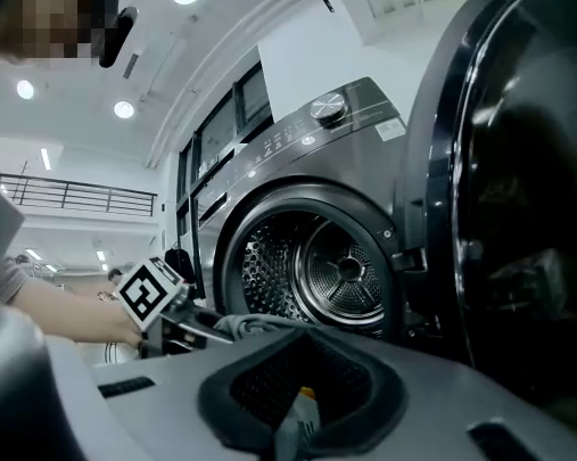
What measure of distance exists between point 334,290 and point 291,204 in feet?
1.790

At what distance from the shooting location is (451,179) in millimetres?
87

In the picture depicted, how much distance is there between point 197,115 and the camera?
3.677 m

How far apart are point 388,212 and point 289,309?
61.7cm

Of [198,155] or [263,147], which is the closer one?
[263,147]

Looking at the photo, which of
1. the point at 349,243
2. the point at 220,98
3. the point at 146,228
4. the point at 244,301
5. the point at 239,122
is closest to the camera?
the point at 244,301

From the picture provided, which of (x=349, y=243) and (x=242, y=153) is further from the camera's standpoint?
(x=349, y=243)

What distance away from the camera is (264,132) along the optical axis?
0.360 m

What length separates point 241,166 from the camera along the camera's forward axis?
1.267 feet

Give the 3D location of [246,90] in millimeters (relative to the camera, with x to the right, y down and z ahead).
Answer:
(-923, -2912, 3047)

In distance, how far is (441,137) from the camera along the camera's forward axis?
0.099 meters

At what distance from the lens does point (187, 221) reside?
3.791 metres

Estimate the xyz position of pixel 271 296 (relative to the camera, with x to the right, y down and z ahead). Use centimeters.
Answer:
(-7.2, 26.4, 65.7)

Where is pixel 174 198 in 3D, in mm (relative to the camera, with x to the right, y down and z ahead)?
(-2955, -854, 4076)

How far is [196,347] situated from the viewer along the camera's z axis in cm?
17.9

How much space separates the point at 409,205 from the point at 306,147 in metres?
0.208

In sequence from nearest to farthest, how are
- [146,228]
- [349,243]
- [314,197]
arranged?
[314,197]
[349,243]
[146,228]

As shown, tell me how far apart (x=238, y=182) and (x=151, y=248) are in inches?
211.65

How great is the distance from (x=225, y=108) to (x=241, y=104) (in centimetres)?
60.1

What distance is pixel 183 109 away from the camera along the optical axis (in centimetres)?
356.6

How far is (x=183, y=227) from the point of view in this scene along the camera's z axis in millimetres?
3888

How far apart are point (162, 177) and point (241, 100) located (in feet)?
11.105

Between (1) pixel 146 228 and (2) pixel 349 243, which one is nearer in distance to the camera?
(2) pixel 349 243
